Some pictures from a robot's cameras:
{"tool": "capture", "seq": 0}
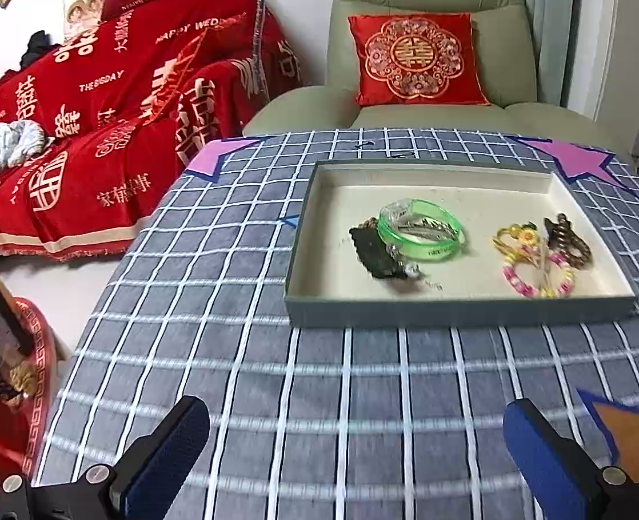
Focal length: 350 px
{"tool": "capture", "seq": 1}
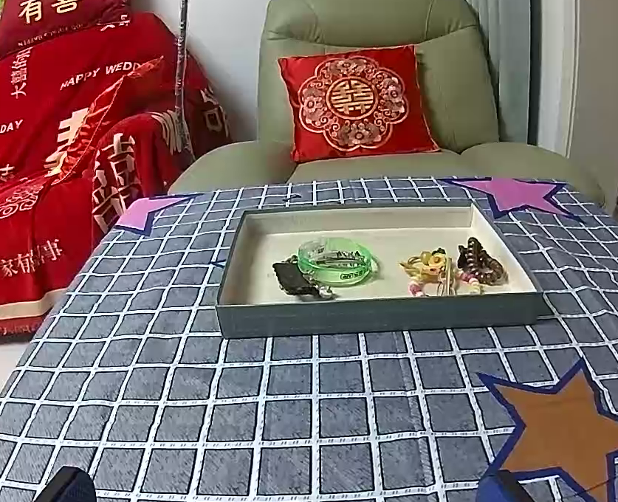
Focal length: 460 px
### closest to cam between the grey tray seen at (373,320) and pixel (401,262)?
The grey tray seen at (373,320) is closer to the camera.

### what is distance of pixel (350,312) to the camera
Roughly 37.9 cm from the viewpoint.

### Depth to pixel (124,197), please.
111.9 cm from the camera.

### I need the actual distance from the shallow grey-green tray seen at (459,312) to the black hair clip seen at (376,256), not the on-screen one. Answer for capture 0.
roughly 8.5 cm

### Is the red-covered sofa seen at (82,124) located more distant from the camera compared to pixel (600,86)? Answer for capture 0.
Yep

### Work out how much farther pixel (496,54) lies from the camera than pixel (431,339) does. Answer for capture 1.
It's 100.4 cm farther away.

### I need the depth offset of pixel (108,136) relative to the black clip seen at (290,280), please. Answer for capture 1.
Pixel (108,136) sits 63.0 cm further back.

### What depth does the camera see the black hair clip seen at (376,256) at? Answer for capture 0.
Somewhere near 28.6 cm.

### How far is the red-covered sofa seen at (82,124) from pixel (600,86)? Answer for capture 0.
226.7 cm or so.

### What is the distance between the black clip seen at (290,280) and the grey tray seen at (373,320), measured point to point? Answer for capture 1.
Roughly 9.9 cm in a straight line.

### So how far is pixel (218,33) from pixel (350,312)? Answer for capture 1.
About 178.0 cm, straight-line.

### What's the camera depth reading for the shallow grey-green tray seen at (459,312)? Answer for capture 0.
Estimated at 23.1 cm.

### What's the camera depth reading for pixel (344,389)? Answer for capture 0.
It's 22.1 cm away.

